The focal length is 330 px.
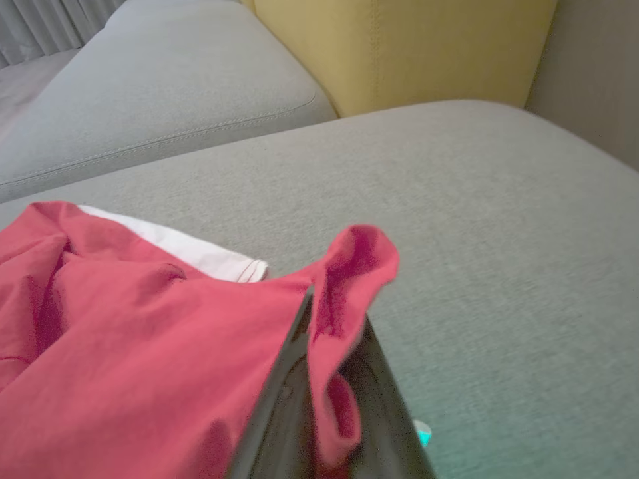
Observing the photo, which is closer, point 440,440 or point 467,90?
point 440,440

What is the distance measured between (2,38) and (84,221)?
12.485 feet

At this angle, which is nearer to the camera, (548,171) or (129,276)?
(129,276)

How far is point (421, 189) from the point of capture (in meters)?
0.25

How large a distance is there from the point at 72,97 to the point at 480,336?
0.71 meters

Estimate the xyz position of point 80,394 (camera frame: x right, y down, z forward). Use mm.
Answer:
(-83, 54, 109)

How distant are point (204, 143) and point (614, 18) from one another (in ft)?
1.89

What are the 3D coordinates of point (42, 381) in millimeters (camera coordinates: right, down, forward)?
(-99, 50, 113)

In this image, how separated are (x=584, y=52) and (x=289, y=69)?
0.45m

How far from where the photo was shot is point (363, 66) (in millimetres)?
481

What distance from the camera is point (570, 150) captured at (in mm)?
281

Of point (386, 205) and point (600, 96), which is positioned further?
point (600, 96)

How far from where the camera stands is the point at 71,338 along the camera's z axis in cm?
12.2

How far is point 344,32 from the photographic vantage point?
0.49 metres

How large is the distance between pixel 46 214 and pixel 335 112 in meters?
0.45

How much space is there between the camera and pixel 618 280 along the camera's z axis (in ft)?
0.57

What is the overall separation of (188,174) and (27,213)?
0.401ft

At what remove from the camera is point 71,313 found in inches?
5.76

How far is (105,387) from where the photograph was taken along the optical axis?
10.9 cm

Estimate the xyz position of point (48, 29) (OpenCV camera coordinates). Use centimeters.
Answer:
(-220.3, -171.4, 275.5)

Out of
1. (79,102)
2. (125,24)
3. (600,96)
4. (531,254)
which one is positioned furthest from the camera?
(125,24)

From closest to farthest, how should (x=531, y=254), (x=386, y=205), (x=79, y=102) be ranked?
(x=531, y=254) < (x=386, y=205) < (x=79, y=102)

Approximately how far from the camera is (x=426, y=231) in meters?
0.21
